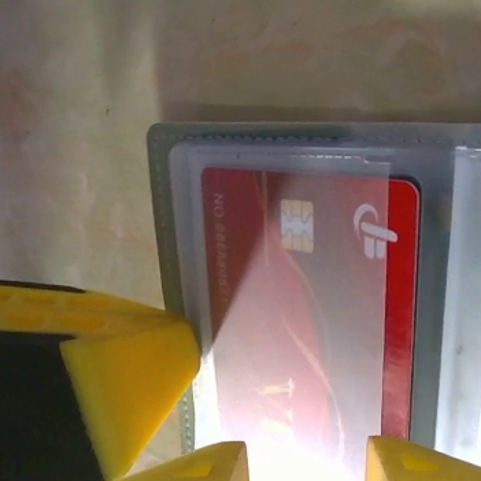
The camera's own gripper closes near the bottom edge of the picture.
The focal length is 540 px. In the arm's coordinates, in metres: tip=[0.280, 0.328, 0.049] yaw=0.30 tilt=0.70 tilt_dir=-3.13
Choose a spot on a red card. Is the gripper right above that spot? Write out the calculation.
Red card: pixel (313, 254)
Going straight down, the gripper lands at: (379, 407)
Gap right in the picture ≈ -0.016 m
Gap up in the picture ≈ 0.031 m
Picture right, in the arm's axes = (cos(yaw), sin(yaw)) = (cos(0.30), sin(0.30)) = (0.955, 0.296)
Picture up, in the arm's axes = (-sin(yaw), cos(yaw)) = (-0.296, 0.955)
Move = gap right · picture right + gap up · picture up = -0.016 · (0.955, 0.296) + 0.031 · (-0.296, 0.955) = (-0.024, 0.025) m
Goal = tip + move = (0.280, 0.328) + (-0.024, 0.025) = (0.256, 0.353) m
Distance to move = √((-0.024)² + 0.025²) = 0.035 m
Lined up (within 0.02 m)? 0.035 ≥ 0.02, so no
